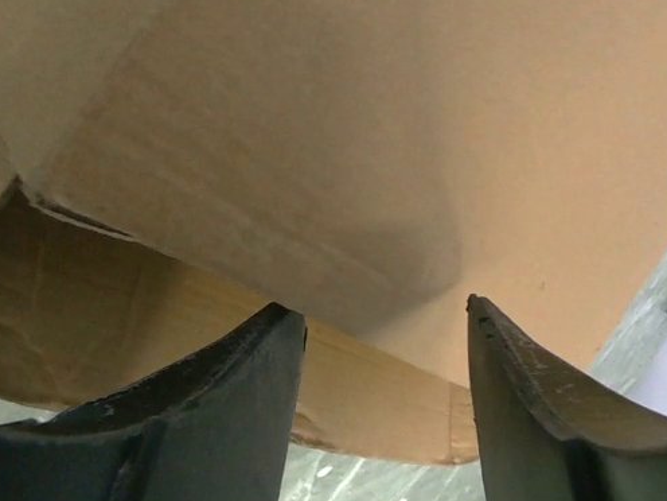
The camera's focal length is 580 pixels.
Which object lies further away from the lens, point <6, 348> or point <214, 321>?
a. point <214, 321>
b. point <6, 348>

a

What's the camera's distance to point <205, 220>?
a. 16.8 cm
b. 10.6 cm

b

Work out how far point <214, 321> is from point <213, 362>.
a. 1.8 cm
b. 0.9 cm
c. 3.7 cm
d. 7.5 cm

d

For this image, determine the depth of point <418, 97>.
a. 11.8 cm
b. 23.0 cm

a

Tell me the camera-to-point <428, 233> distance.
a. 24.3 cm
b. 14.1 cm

b

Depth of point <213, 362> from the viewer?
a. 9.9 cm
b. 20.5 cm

a

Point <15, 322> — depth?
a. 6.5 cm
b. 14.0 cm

b

